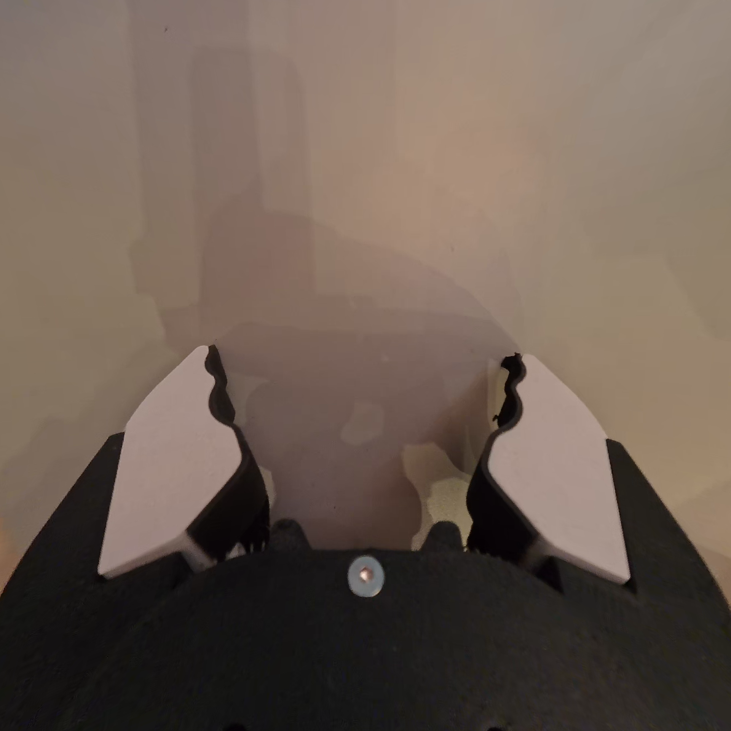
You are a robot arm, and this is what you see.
**Question:** I'd like the distance from the camera to the surface at (71, 470). Give it in cm. Return JSON.
**Answer:** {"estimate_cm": 13.3}

**Question:** Please tell me whether the surface at (687, 713) or the surface at (165, 177) is farther from the camera. Return JSON.
**Answer:** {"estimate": "surface at (165, 177)"}

**Question:** how far between the surface at (123, 712) and the surface at (286, 419)
Give it in cm. Return JSON.
**Answer:** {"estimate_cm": 10.0}

**Question:** How much farther from the camera is the surface at (286, 419) than the surface at (123, 712) in cm? Return JSON.
**Answer:** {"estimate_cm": 9.9}

**Question:** distance camera the surface at (582, 327)
Give it in cm. Return JSON.
**Answer:** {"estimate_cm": 13.7}

**Question:** Depth reading at the surface at (405, 154) in cm? Return JSON.
**Answer:** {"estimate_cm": 13.8}

